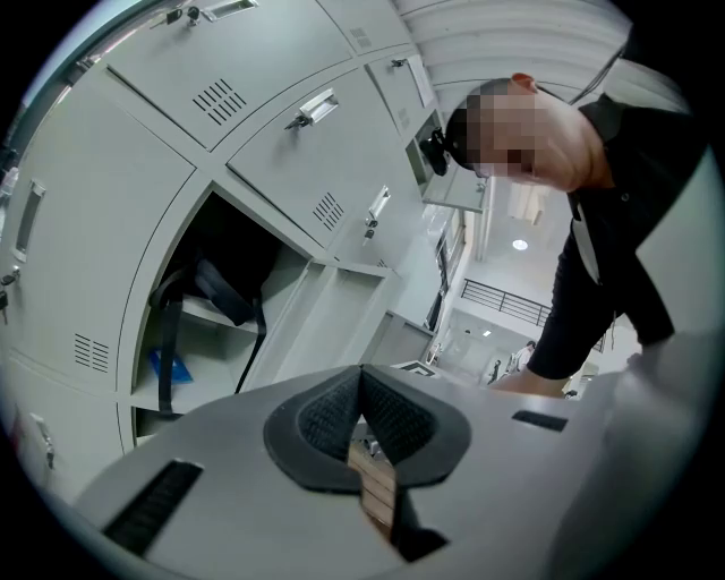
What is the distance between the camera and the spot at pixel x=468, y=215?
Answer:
approximately 4.20 m
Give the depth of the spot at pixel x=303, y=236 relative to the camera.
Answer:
approximately 0.33 m
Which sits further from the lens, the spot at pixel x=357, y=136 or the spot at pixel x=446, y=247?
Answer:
the spot at pixel x=446, y=247
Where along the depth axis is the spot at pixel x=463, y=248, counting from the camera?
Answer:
approximately 5.28 m
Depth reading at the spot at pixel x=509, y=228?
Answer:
approximately 3.87 m
